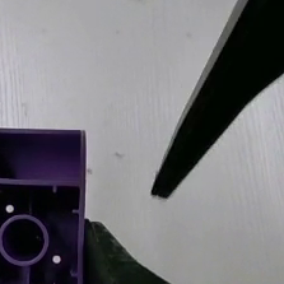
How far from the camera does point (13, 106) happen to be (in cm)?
41.7

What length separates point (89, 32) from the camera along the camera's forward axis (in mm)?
441

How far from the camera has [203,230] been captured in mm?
410

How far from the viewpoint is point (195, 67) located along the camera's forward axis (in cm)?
44.3

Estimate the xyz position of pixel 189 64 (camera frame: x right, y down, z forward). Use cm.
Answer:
(3.8, -6.5, 44.3)

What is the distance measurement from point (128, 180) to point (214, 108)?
310 millimetres

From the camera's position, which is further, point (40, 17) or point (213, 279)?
point (40, 17)

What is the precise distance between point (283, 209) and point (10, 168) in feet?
1.040

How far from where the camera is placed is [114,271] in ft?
0.324

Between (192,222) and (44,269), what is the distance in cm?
28.6

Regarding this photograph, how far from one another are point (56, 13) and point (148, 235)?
20.8 centimetres

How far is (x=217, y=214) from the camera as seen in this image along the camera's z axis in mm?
415

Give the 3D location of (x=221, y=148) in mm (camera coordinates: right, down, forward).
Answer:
(62, 6, 428)

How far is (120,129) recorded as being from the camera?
423 mm

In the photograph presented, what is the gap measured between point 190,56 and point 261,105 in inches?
2.80

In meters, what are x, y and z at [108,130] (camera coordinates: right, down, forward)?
(-0.028, -0.009, 0.421)

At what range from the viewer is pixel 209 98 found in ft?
0.345

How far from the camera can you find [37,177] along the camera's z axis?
14.7cm

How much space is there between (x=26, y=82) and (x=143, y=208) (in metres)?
0.146
